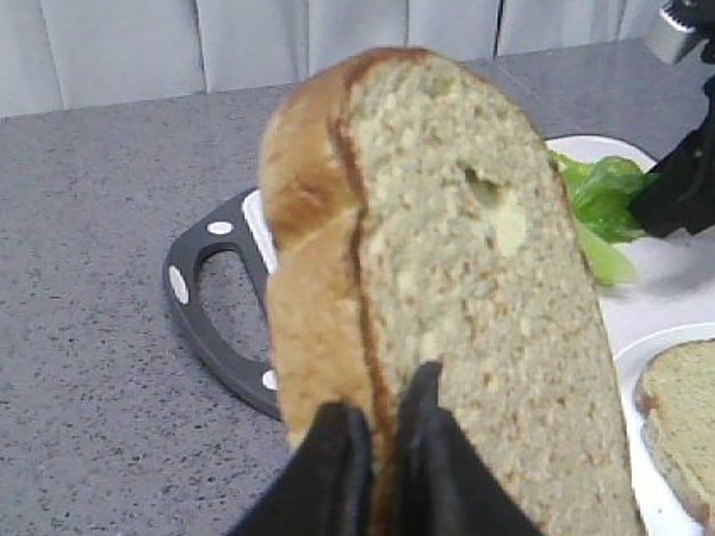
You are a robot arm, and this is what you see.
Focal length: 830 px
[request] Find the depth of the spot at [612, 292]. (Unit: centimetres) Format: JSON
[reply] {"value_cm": 47.4}
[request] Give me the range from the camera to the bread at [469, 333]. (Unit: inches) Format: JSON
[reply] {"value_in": 5.5}
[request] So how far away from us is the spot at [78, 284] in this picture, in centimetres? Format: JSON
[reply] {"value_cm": 49.6}
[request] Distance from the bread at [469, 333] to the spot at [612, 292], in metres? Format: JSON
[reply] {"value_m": 0.358}
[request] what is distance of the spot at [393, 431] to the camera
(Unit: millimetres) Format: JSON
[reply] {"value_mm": 117}
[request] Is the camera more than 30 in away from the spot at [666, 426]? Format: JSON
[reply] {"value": false}
